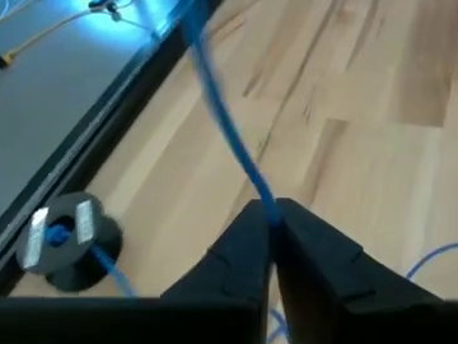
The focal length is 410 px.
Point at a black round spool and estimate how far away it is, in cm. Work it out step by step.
Location: (66, 263)
Edges: (46, 277), (100, 203)
Apparent span = √((100 − 46)² + (277 − 203)²) = 92 px
True span ≈ 6.1 cm
Depth = focal length × true span / apparent span = 410 × 6.1 / 92 = 27.2 cm
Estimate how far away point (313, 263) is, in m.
0.069
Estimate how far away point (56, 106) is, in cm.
197.2
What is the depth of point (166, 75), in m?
0.443
